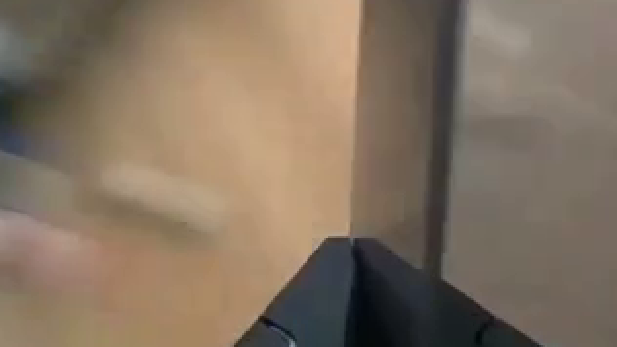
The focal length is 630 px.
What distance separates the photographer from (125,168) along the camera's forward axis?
0.41 meters

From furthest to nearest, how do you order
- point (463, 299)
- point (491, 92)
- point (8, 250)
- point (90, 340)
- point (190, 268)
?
point (8, 250) → point (90, 340) → point (190, 268) → point (491, 92) → point (463, 299)

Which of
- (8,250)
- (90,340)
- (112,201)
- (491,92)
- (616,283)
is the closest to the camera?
(616,283)

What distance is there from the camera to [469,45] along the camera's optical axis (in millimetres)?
284

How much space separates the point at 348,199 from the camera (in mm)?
299

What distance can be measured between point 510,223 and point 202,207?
17.3cm

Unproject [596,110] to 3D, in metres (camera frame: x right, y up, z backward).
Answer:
(0.111, 0.024, -0.244)

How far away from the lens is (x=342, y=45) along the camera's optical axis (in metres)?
0.33

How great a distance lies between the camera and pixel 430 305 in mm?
79

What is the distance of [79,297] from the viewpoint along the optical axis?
1.299 feet

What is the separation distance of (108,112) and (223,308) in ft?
0.60

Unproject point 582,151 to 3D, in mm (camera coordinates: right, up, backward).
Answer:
(105, 9, -242)

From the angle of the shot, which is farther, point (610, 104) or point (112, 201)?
point (112, 201)

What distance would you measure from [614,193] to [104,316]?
0.934ft

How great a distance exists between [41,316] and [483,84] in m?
0.31

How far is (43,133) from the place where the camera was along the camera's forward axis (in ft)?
1.57

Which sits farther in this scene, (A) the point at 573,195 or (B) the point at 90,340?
(B) the point at 90,340

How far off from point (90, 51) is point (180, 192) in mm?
170

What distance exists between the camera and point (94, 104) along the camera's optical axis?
44.8cm

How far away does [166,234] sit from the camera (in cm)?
36.5

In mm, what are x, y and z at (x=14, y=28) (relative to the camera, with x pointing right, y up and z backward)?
(-220, 109, -474)

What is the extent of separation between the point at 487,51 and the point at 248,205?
142 millimetres

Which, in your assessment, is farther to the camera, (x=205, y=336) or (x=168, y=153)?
(x=168, y=153)
